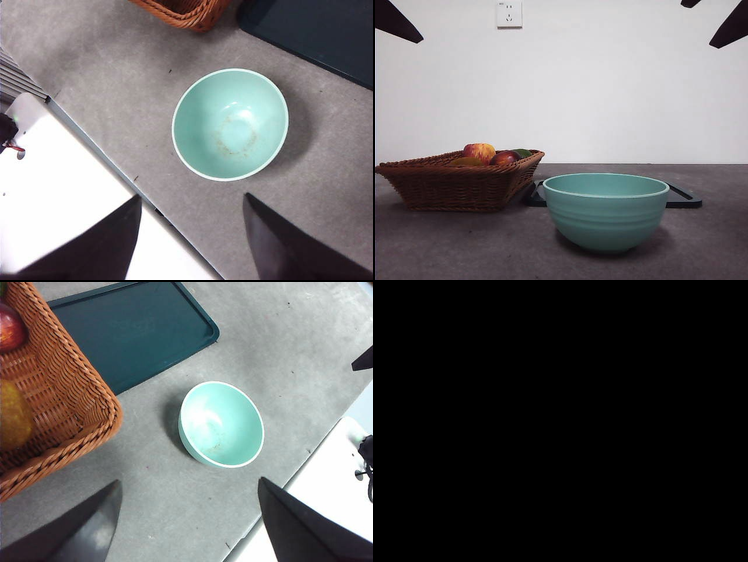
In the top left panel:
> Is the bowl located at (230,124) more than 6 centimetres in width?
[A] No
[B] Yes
B
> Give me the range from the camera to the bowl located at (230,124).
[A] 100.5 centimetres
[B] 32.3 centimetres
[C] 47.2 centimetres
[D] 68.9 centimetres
B
